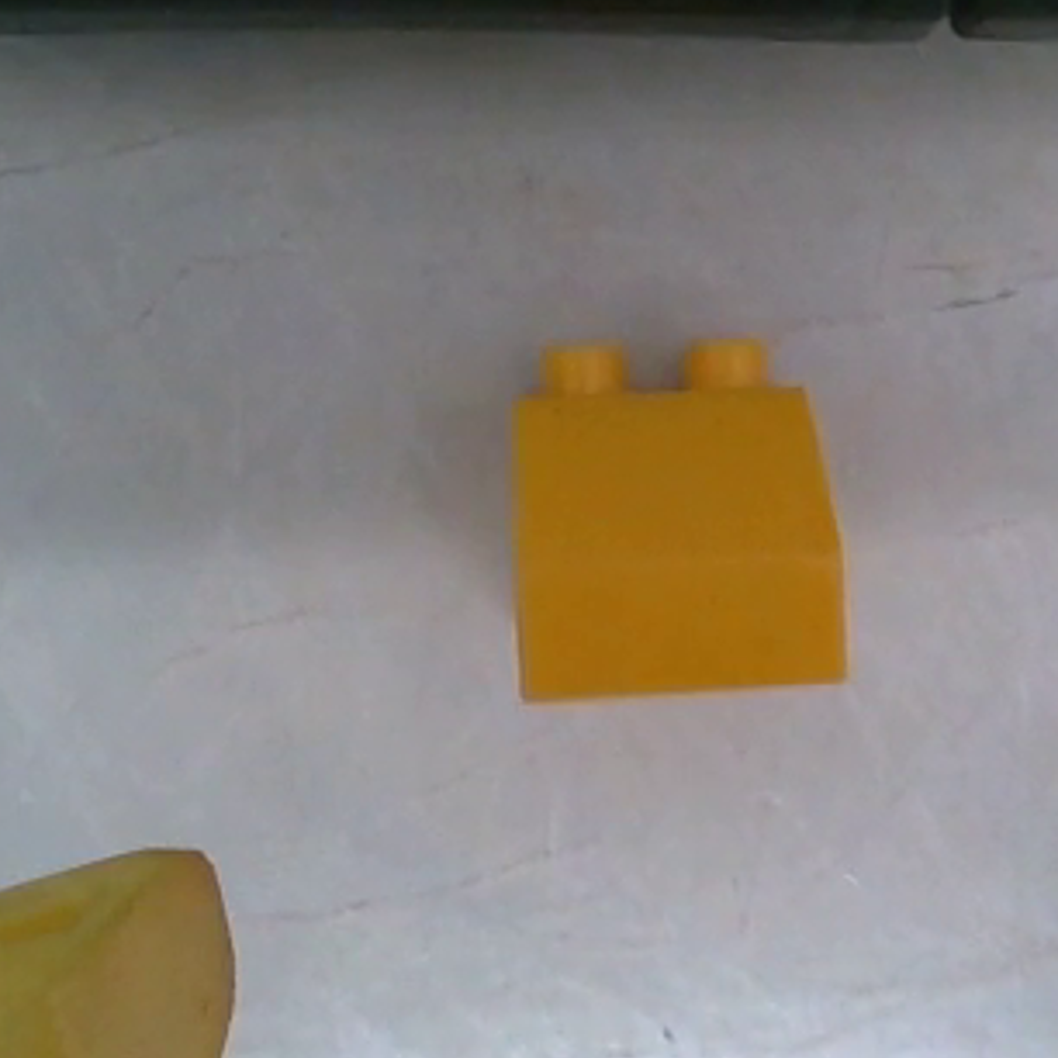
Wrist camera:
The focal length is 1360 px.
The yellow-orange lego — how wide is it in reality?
approximately 3.1 centimetres
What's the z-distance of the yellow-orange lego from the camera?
approximately 13.1 centimetres
